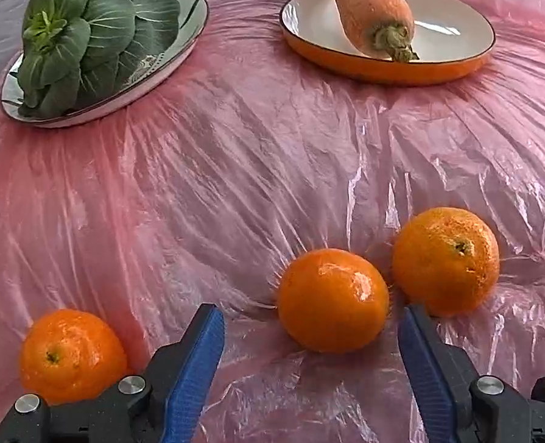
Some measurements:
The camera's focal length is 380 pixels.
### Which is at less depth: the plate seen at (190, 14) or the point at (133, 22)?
the point at (133, 22)

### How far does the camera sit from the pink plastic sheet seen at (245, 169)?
7.1 in

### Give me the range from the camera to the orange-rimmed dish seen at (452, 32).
9.8 in

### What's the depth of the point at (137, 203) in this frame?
6.8 in

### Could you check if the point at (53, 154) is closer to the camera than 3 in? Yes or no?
no

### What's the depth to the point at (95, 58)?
7.9 in

